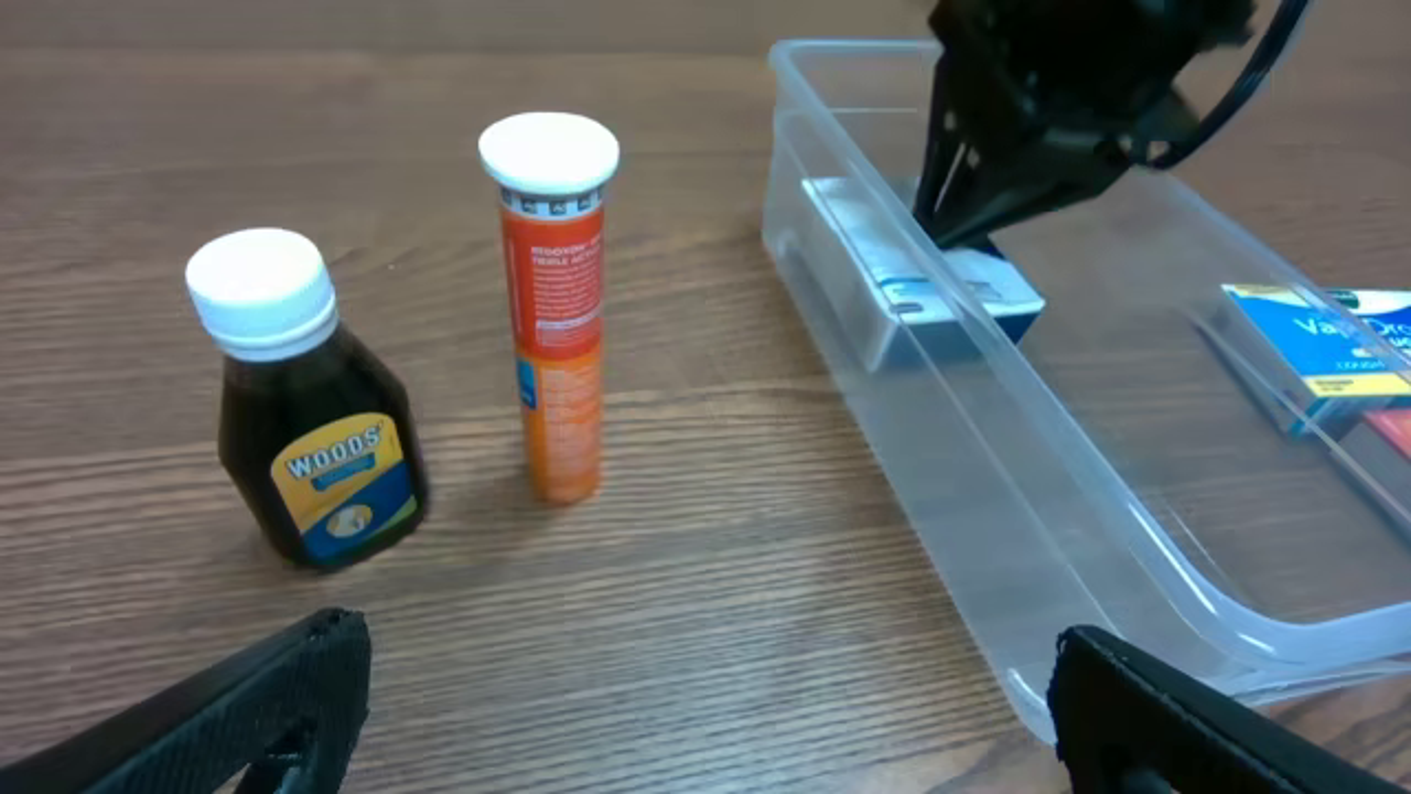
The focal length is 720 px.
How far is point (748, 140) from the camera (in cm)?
47.7
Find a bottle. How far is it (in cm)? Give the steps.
Location: (320, 453)
Opposite edges: (218, 434), (374, 356)
Size in the image = √((374 - 218)² + (434 - 356)²) = 174 px
Actual size ≈ 4.5 cm
Depth = focal length × actual size / size in the image = 720 × 4.5 / 174 = 18.6 cm
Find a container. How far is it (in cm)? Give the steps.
Location: (1246, 548)
Opposite edges: (884, 469), (1276, 258)
Size in the image = √((1276 - 884)² + (469 - 258)²) = 445 px
Actual size ≈ 15.9 cm
Depth = focal length × actual size / size in the image = 720 × 15.9 / 445 = 25.7 cm
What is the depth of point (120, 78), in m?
0.445
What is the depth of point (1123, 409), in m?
0.328
